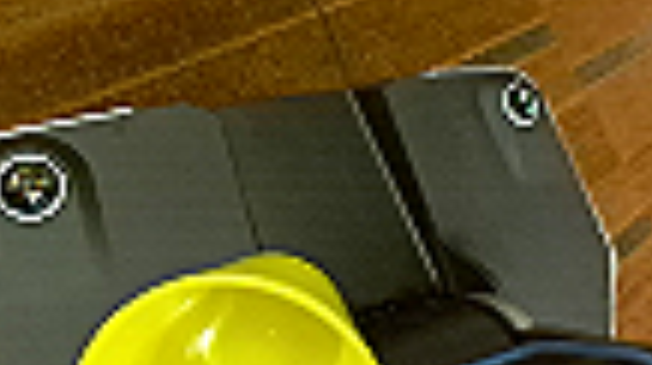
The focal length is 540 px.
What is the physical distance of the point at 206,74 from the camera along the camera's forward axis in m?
0.817

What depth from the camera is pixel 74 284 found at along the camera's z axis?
0.416 meters

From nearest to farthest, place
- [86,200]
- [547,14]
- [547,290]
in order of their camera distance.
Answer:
[86,200] → [547,290] → [547,14]

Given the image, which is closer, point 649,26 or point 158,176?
point 158,176

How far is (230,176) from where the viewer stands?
0.489m

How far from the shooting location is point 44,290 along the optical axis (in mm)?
407

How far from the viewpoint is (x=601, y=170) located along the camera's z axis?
1.177 meters

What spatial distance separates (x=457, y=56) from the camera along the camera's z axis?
1061 millimetres

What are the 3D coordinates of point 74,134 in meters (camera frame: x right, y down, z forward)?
(-0.213, -0.041, 0.445)

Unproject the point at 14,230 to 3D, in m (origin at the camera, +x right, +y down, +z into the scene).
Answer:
(-0.244, 0.038, 0.408)

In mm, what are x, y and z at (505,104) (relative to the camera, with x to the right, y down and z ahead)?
(210, -91, 656)

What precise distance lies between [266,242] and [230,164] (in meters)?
0.086

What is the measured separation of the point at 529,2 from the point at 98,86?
0.897m

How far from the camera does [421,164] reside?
0.588 metres

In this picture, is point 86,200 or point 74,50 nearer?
point 86,200

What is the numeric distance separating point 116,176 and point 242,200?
11.0 cm

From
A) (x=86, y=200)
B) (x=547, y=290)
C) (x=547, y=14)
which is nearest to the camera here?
(x=86, y=200)

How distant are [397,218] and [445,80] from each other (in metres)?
0.175

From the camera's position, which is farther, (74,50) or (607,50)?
(607,50)

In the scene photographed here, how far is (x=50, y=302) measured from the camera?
40.7 centimetres

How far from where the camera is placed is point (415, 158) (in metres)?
0.588

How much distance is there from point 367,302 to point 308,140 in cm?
18.3

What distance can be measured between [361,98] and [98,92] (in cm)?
38.0
